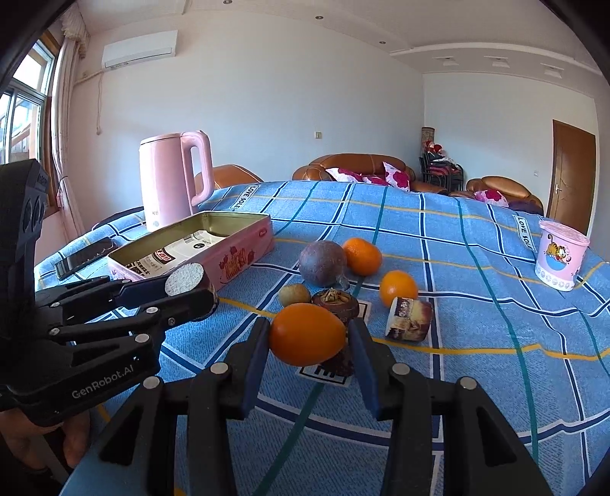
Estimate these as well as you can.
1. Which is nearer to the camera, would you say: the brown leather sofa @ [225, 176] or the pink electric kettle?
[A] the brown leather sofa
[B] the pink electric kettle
[B]
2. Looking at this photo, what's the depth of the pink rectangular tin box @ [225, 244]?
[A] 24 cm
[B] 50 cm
[A]
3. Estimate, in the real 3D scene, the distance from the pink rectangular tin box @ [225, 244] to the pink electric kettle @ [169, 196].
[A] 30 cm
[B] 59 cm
[A]
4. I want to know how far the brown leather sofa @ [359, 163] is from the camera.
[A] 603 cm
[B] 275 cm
[B]
